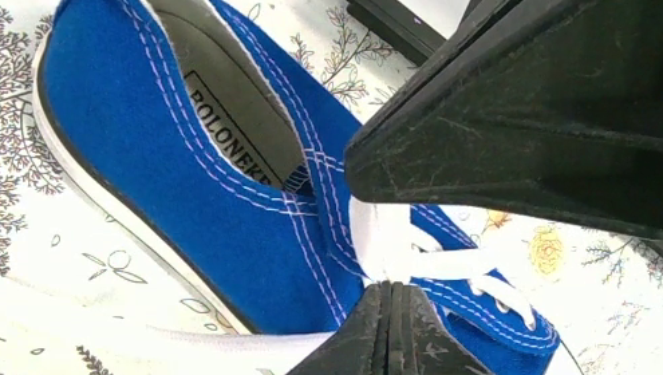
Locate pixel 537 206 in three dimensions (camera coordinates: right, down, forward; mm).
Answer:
(48, 4, 130)

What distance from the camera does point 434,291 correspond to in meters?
0.180

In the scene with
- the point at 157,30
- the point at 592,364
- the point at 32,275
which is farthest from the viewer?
the point at 592,364

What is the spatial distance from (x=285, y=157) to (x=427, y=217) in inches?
1.99

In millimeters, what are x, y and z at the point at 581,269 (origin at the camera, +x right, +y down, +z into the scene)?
(131, 43, 285)

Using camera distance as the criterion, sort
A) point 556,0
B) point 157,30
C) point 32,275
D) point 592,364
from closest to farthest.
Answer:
point 556,0, point 157,30, point 32,275, point 592,364

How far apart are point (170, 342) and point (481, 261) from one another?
0.353 feet

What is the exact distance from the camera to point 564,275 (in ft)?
0.916

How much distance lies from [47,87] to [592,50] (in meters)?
0.144

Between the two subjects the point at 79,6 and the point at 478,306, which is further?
the point at 478,306

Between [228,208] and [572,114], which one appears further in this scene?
[228,208]

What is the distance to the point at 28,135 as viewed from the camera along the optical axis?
0.197 meters

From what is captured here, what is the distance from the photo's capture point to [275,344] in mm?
175

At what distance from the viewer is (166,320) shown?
202 millimetres

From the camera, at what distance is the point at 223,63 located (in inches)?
6.95

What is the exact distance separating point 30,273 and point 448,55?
5.74 inches

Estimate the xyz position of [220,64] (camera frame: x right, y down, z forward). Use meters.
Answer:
(-0.032, -0.036, 0.177)

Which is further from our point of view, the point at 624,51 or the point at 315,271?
the point at 315,271

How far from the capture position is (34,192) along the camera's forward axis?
0.195 metres

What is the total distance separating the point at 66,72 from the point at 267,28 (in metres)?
0.094

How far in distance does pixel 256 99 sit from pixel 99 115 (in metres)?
0.045

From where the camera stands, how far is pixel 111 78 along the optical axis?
0.156 metres

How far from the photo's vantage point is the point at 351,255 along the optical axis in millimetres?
167
